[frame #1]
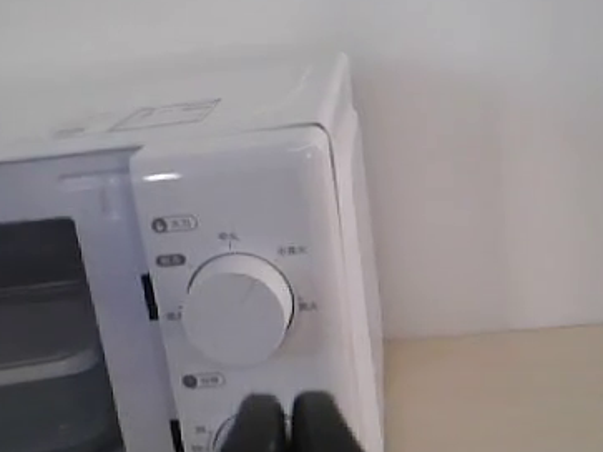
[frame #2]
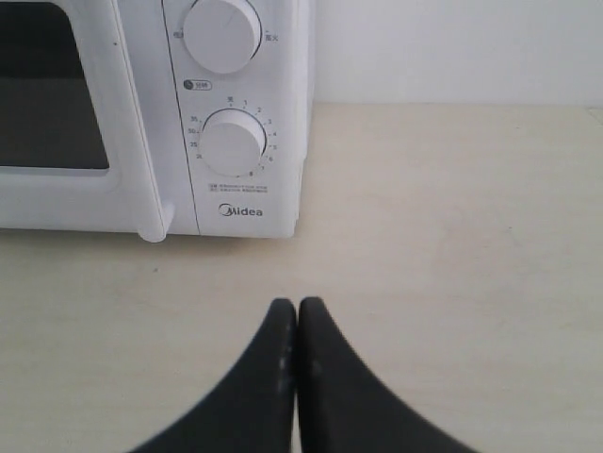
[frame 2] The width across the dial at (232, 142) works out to 4.5 cm.
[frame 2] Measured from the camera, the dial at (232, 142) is 32.4 cm away.
